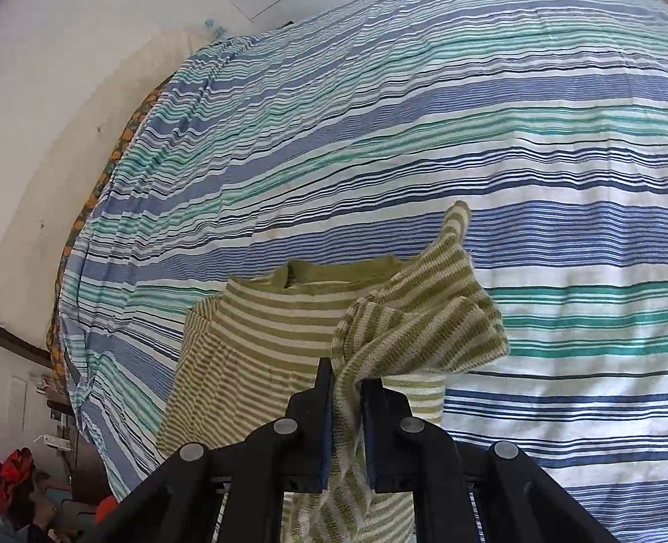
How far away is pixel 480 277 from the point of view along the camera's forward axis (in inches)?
7.83

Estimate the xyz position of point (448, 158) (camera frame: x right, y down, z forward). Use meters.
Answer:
(0.107, -0.108, 0.258)

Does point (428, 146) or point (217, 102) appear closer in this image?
point (428, 146)

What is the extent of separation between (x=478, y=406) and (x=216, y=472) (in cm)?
16.2

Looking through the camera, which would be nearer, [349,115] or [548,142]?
[548,142]

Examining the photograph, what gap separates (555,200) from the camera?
181mm

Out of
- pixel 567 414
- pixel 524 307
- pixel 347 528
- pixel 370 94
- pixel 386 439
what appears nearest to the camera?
pixel 386 439

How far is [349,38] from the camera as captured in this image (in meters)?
0.608

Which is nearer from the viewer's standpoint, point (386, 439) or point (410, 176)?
point (386, 439)

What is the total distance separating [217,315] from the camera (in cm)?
37.0

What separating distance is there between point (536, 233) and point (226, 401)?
330 mm

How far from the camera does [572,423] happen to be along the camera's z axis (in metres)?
0.121

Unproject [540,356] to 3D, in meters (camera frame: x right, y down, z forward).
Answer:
(0.129, 0.052, 0.153)

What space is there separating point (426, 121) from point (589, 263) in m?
0.229

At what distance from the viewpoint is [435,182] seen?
10.05 inches

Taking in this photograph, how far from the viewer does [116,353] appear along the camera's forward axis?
55.8 centimetres

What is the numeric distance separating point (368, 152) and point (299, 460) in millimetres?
328

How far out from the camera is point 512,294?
18.0 centimetres

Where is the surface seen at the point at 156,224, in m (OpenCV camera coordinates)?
(-0.471, -0.128, 0.701)

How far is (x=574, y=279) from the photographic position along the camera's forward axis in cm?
15.6

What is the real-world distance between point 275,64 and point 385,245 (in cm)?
91.0

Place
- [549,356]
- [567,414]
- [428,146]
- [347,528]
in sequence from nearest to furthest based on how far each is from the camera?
[347,528] < [567,414] < [549,356] < [428,146]

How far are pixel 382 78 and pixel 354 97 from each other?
0.055m
